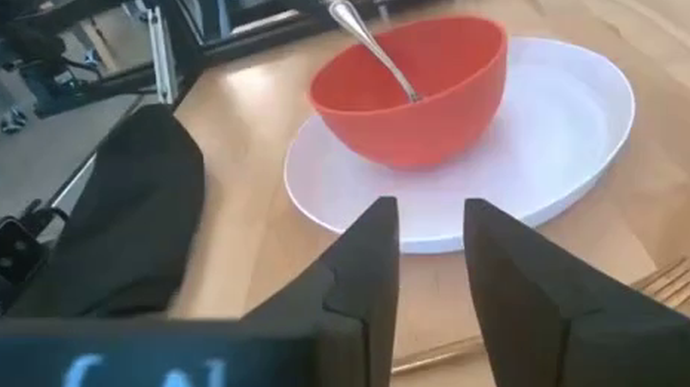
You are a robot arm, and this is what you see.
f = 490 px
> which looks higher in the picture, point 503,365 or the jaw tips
The jaw tips.
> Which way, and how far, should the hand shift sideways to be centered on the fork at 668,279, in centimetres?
Right 12.6 centimetres.
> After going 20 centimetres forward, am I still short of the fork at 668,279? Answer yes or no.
No.
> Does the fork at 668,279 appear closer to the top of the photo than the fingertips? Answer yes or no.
No.
